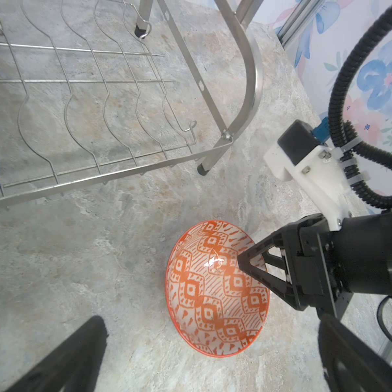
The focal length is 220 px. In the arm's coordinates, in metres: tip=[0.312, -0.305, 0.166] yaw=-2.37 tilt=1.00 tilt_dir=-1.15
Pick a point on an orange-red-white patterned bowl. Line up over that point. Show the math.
Orange-red-white patterned bowl: pixel (216, 291)
Spot straight below the gripper: (136, 320)
Offset right in the picture: about 0.080 m
Offset up in the picture: about 0.026 m
Picture right, in the arm's axes = (cos(yaw), sin(yaw)) = (cos(-2.37), sin(-2.37)) = (-0.717, -0.697)
Picture up, in the arm's axes = (-sin(yaw), cos(yaw)) = (0.697, -0.717)
Move = offset right * picture right + offset up * picture up = 0.080 * (-0.717, -0.697) + 0.026 * (0.697, -0.717) = (-0.039, -0.074) m
Target = tip + move = (0.312, -0.305) + (-0.039, -0.074) = (0.273, -0.379) m
Length of the move = sqrt((-0.039)^2 + (-0.074)^2) = 0.084 m
Lined up already (within 0.02 m)? 0.084 >= 0.02, so no
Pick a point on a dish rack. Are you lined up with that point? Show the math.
Dish rack: pixel (250, 85)
Spot straight below the gripper: (136, 320)
Offset right in the picture: about 0.053 m
Offset up in the picture: about 0.187 m
Picture right, in the arm's axes = (cos(yaw), sin(yaw)) = (cos(-2.37), sin(-2.37)) = (-0.717, -0.697)
Picture up, in the arm's axes = (-sin(yaw), cos(yaw)) = (0.697, -0.717)
Move = offset right * picture right + offset up * picture up = 0.053 * (-0.717, -0.697) + 0.187 * (0.697, -0.717) = (0.092, -0.171) m
Target = tip + move = (0.312, -0.305) + (0.092, -0.171) = (0.404, -0.476) m
Length of the move = sqrt(0.092^2 + (-0.171)^2) = 0.194 m
Lined up (within 0.02 m)? 0.194 >= 0.02, so no
